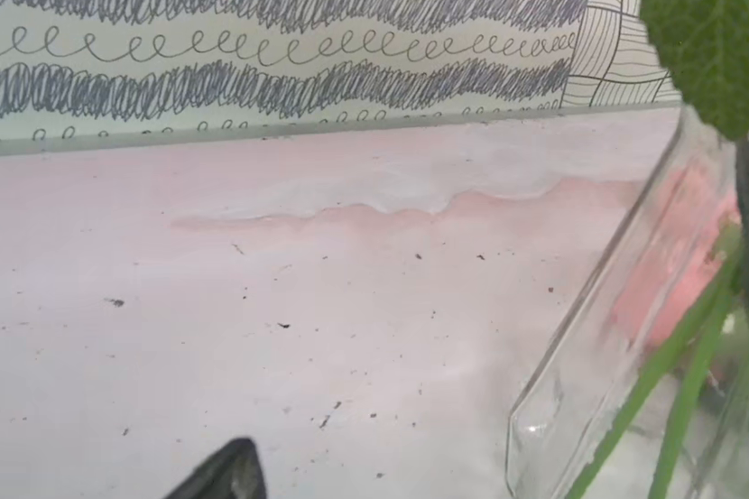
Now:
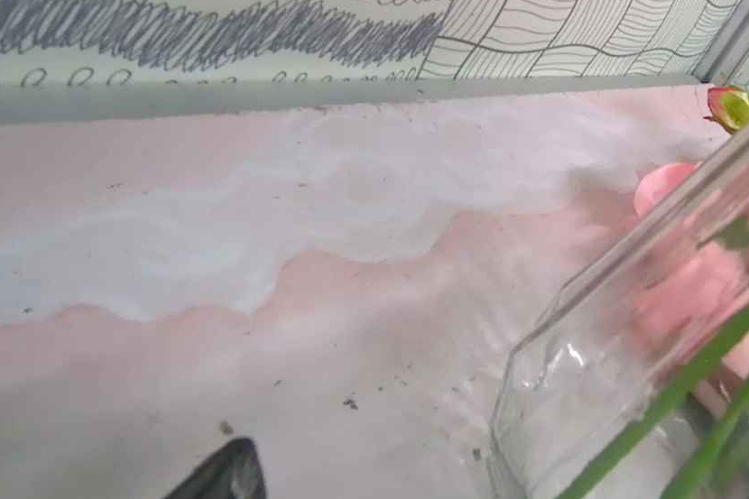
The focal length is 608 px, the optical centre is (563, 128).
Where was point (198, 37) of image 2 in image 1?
[417, 88]
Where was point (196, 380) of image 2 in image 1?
[405, 237]
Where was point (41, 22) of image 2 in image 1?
[343, 86]
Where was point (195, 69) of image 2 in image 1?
[418, 108]
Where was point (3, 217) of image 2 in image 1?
[328, 169]
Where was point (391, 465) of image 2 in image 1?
[497, 285]
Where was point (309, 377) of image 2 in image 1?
[459, 244]
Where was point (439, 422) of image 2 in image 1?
[529, 273]
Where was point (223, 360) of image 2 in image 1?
[418, 231]
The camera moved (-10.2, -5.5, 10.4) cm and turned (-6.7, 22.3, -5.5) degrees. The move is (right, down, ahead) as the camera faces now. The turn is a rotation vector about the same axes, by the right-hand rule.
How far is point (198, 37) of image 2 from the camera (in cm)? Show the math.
Same point in image 1: (417, 88)
Lens distortion: small
Without the rotation = (417, 88) rotated by (6.7, -22.3, 5.5) degrees = (129, -31)
Shift in x = 129 - 198 = -69 px
Pixels from centre = 129 - 563 = -434 px
Depth = (focal length · move right - pixels from centre · move ahead) / shift = (608 · (-10.2) - (-434) · 10.4) / (-69) = (-6201.6 - (-4513.6)) / (-69) = -1688 / (-69) = 24.5 cm
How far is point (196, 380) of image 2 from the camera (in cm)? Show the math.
Same point in image 1: (405, 237)
Lens distortion: small, but non-square pixels can throw off triangulation
Depth ≈ 15.3 cm
